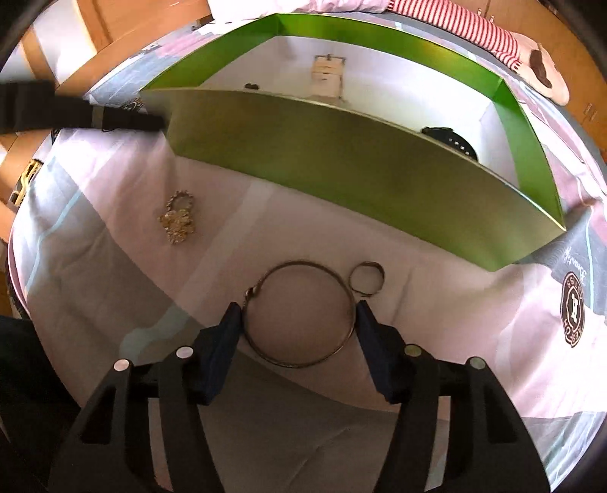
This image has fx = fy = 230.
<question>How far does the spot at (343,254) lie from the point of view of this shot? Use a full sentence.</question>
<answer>The spot at (343,254) has a depth from the camera of 13.5 centimetres.</answer>
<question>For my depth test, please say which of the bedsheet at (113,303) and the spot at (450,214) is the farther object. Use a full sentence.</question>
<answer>Of the two, the bedsheet at (113,303) and the spot at (450,214), the farther is the bedsheet at (113,303).</answer>
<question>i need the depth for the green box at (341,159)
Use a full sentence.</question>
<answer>The z-distance from the camera to the green box at (341,159) is 10.9 centimetres.</answer>
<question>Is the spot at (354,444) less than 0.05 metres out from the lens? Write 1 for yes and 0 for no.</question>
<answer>0</answer>
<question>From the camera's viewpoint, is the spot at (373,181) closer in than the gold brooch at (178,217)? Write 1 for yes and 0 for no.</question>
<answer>1</answer>
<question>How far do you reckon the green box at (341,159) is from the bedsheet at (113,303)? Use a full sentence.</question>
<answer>The bedsheet at (113,303) lies at a distance from the green box at (341,159) of about 17.7 centimetres.</answer>
